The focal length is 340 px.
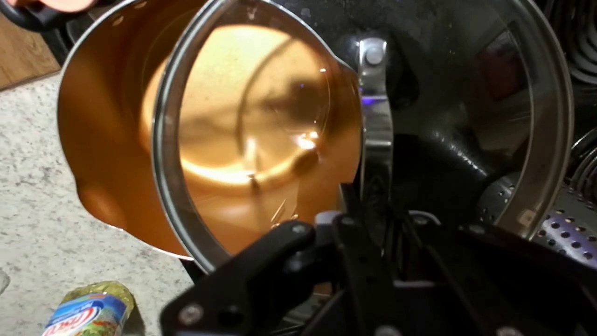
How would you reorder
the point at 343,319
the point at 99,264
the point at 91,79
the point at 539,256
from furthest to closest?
1. the point at 99,264
2. the point at 91,79
3. the point at 539,256
4. the point at 343,319

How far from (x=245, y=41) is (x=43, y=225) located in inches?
16.70

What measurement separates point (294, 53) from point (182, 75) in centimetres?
19.2

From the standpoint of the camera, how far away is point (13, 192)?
48.6 cm

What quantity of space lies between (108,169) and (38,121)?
211 mm

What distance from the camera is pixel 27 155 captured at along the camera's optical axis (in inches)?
18.16

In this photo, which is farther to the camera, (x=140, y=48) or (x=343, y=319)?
(x=140, y=48)

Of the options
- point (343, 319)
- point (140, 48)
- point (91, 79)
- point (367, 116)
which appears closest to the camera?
point (343, 319)

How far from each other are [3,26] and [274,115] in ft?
4.737

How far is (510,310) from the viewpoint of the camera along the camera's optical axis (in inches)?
2.99

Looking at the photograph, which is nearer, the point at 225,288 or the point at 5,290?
the point at 225,288

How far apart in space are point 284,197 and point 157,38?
0.675ft

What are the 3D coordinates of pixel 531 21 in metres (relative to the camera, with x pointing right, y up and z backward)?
(0.118, 0.075, -0.175)

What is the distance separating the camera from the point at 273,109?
1.260ft

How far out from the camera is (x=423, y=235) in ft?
0.384

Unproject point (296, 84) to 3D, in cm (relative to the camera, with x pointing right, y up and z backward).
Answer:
(-0.5, 9.2, -37.3)

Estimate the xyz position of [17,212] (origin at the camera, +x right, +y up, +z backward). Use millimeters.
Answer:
(-414, -63, -501)

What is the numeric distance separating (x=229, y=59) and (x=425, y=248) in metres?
0.312

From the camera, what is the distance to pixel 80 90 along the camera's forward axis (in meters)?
0.265

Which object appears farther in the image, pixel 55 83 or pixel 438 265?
pixel 55 83

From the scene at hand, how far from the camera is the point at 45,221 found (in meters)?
0.510

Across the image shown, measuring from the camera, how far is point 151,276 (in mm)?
567

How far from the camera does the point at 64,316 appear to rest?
1.699 ft
